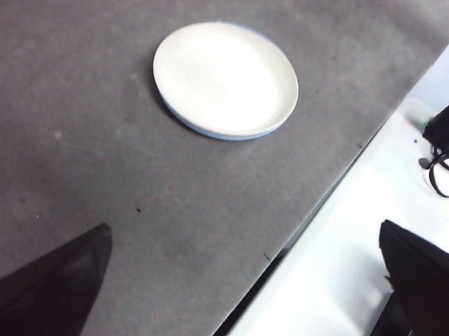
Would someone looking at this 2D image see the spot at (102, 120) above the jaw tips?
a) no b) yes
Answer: b
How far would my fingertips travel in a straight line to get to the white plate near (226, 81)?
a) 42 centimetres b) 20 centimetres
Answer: a
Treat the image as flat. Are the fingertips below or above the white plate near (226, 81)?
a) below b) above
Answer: a
